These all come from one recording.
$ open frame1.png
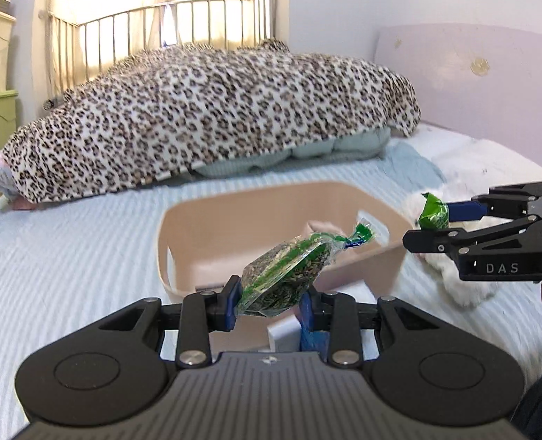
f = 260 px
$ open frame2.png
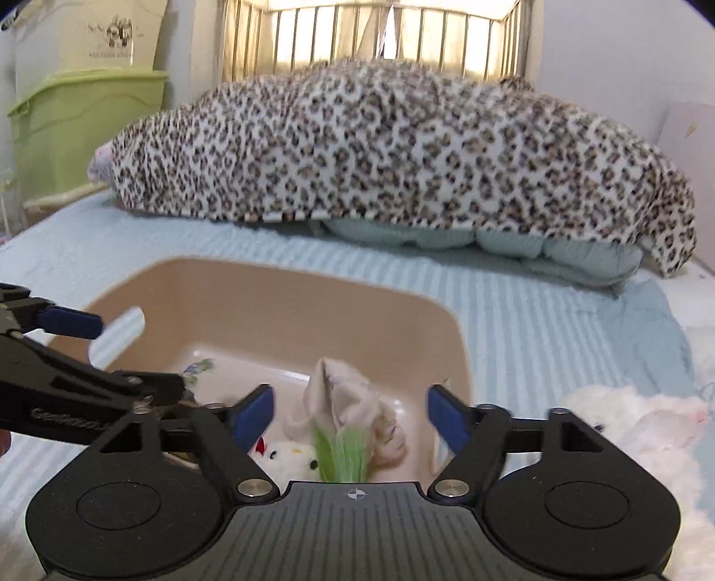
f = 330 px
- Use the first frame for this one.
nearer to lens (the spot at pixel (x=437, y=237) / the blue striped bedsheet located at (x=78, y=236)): The spot at pixel (x=437, y=237).
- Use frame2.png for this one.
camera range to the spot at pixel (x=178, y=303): 32.2 cm.
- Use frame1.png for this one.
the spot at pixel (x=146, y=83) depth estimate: 61.2 cm.
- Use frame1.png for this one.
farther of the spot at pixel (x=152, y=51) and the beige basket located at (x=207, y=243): The spot at pixel (x=152, y=51).
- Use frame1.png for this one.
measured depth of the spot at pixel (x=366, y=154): 85.4 cm.
